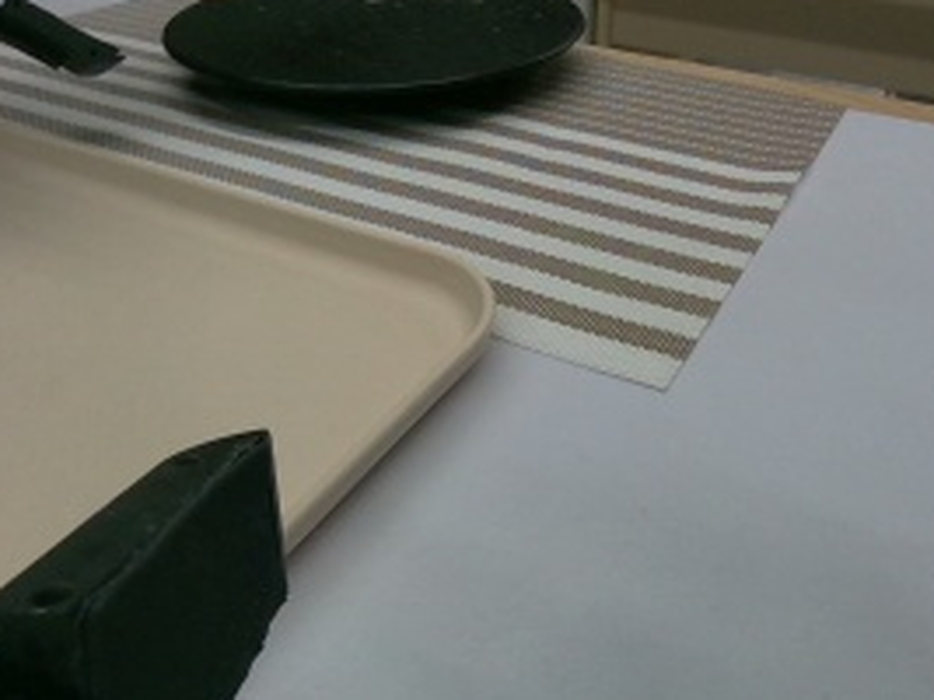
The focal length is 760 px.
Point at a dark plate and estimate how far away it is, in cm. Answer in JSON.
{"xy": [323, 43], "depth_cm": 39.8}
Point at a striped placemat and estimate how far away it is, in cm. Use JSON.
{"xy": [606, 187], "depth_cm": 29.6}
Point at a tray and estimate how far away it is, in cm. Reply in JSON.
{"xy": [85, 313], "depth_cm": 22.2}
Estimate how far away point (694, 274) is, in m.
0.25
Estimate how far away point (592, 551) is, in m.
0.16
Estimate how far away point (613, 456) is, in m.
0.19
